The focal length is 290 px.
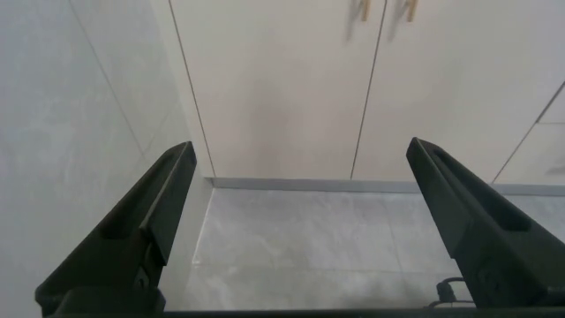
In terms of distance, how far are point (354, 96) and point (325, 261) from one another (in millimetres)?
423

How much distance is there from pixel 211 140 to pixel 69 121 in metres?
0.361

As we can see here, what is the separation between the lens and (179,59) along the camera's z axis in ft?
1.866

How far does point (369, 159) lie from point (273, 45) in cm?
38.5

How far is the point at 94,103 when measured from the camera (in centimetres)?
39.9

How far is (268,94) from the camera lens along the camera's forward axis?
0.620 metres

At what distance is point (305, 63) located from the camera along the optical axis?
569 mm

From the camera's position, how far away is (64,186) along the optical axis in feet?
1.162

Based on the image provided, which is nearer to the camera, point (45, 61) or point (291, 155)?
point (45, 61)

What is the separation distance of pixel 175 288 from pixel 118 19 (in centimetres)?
54.2

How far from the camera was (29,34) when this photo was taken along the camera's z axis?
310 mm

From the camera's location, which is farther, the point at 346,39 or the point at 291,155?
the point at 291,155

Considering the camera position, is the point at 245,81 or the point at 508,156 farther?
the point at 508,156

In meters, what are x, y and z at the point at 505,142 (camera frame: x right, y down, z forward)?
(0.558, -0.044, 0.704)

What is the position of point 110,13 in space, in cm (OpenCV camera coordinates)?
(-25.2, -21.7, 42.0)

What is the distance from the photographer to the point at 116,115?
17.52 inches

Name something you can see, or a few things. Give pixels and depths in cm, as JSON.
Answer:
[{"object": "double cabinet doors", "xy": [292, 79], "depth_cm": 59.5}]

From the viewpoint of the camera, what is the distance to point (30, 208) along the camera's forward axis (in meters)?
0.312
